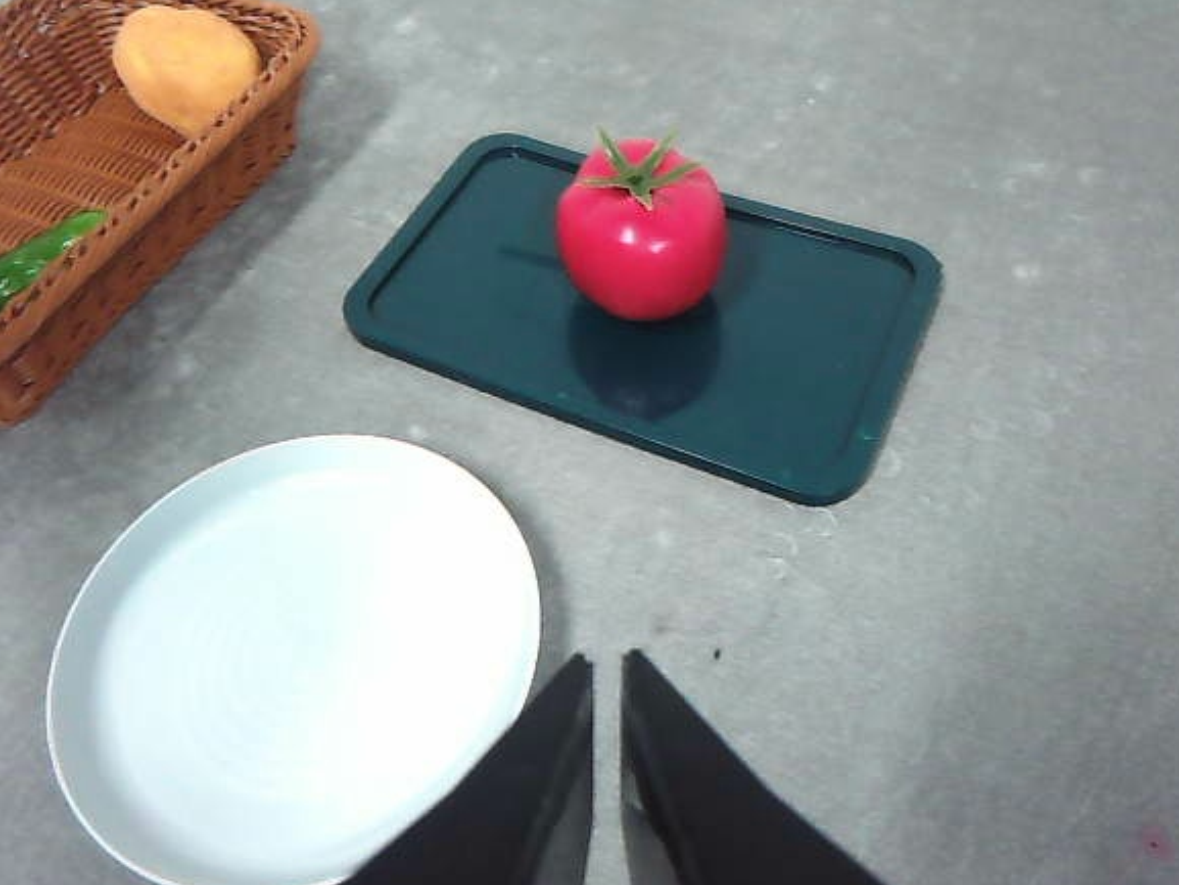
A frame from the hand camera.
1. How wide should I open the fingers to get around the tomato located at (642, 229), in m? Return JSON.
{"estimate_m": 0.076}
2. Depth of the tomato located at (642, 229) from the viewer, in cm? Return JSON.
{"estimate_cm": 39.6}
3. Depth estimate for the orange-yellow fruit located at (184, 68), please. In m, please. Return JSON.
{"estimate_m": 0.480}
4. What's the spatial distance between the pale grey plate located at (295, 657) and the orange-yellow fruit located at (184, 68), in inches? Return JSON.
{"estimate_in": 12.6}
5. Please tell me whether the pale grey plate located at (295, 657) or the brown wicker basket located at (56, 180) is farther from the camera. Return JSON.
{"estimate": "brown wicker basket"}
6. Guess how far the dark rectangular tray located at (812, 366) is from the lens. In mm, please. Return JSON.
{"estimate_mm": 428}
